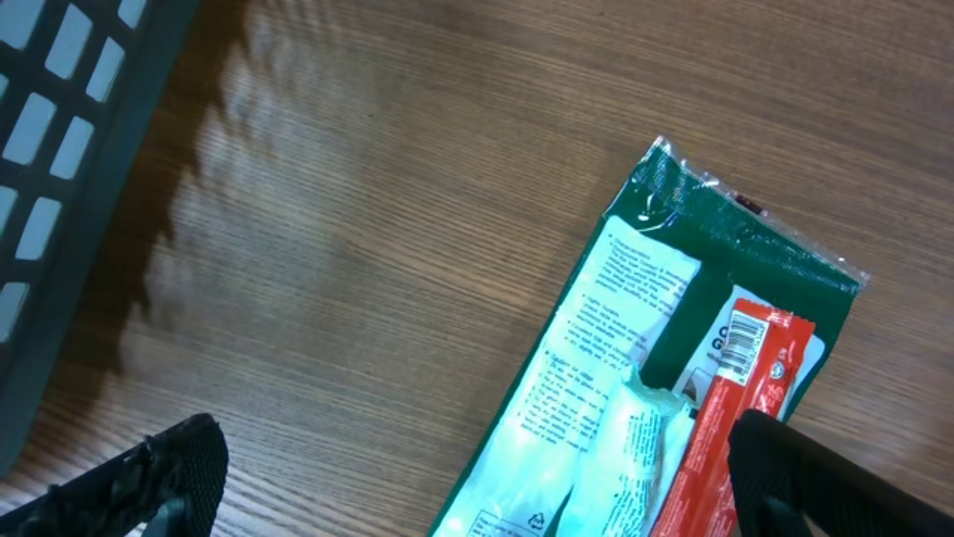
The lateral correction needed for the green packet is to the right.
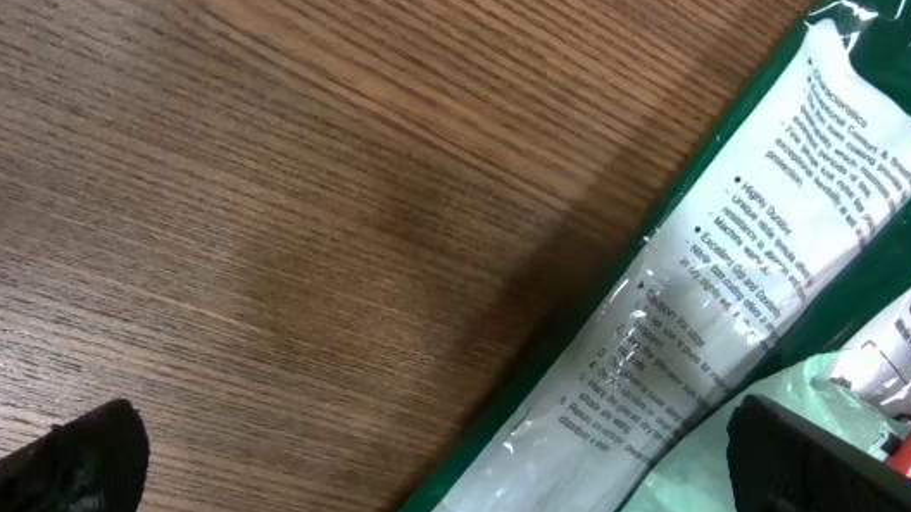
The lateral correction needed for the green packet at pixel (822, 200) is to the right.
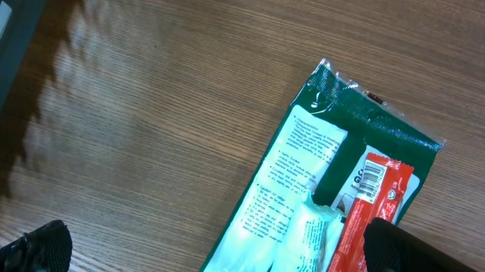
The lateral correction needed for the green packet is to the right.
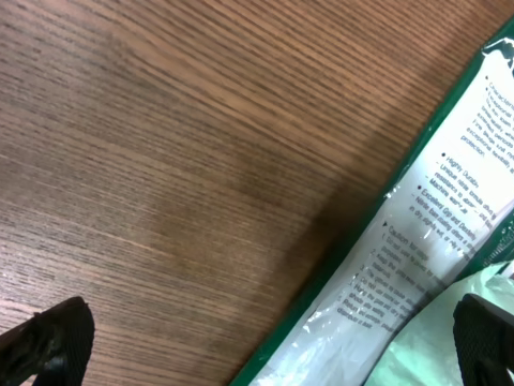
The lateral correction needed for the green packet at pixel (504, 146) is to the right.
